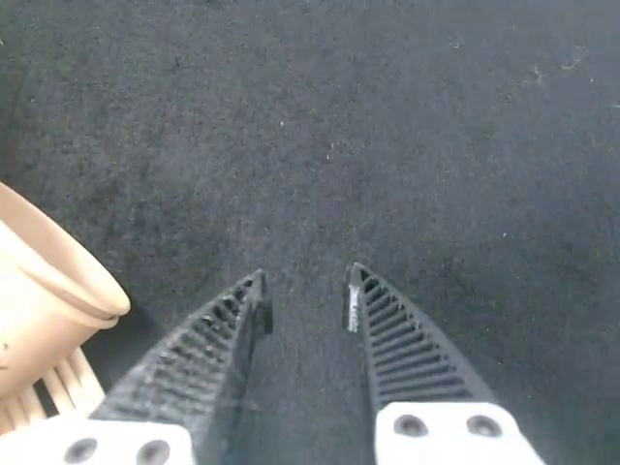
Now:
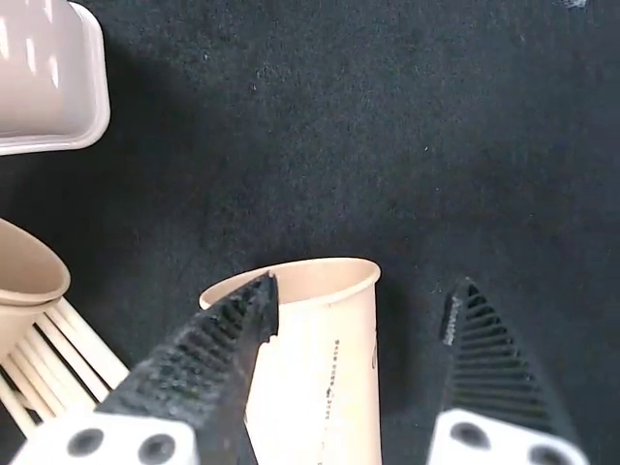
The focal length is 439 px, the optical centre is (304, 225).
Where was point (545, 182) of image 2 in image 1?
out of view
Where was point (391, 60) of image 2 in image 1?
[480, 148]
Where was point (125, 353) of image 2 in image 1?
hidden
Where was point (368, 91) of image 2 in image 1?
[455, 173]
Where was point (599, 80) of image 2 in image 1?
out of view
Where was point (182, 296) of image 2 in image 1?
hidden
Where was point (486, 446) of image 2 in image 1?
on the gripper
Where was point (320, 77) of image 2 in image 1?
[406, 153]
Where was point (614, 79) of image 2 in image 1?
out of view
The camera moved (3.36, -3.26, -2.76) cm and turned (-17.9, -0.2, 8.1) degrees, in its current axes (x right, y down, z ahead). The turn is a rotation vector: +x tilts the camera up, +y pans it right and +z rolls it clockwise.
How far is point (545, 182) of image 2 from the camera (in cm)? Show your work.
Same point in image 1: out of view, so can't triangulate
Depth by eye ≈ 22.6 cm
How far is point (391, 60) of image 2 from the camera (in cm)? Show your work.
Same point in image 1: (480, 148)
Lens distortion: small
With the camera's turn undone = (480, 148) rotated by (17.9, 0.2, -8.1) degrees = (479, -36)
Shift in y = -36 - 60 = -96 px
Pixels from centre = -36 - 225 = -261 px
Depth = (focal length * move down - pixels from centre * move ahead) / shift = (439 * (-3.26) - (-261) * (-2.76)) / (-96) = (-1431.14 - 720.36) / (-96) = -2151.5 / (-96) = 22.4 cm
